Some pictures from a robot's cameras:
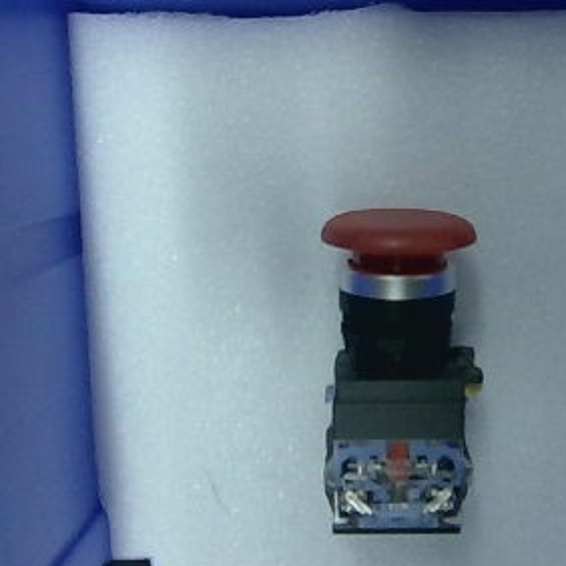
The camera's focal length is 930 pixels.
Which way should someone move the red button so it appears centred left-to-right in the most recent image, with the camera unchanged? Left.
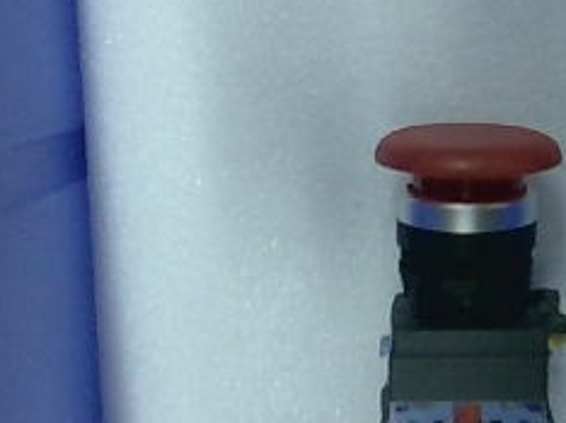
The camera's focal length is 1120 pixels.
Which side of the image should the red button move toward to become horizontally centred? Left.
